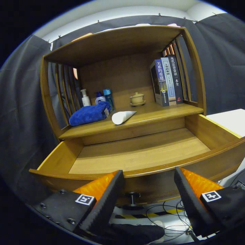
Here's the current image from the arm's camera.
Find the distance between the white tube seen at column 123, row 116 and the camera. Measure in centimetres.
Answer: Approx. 35.6cm
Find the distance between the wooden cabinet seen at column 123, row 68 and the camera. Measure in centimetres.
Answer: Approx. 63.4cm
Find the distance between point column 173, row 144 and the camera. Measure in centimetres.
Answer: Approx. 38.6cm
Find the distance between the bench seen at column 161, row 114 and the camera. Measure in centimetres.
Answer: Approx. 37.5cm
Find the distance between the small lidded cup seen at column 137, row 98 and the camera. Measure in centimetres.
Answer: Approx. 60.1cm
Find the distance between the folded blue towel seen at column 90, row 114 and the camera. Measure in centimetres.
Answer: Approx. 48.3cm
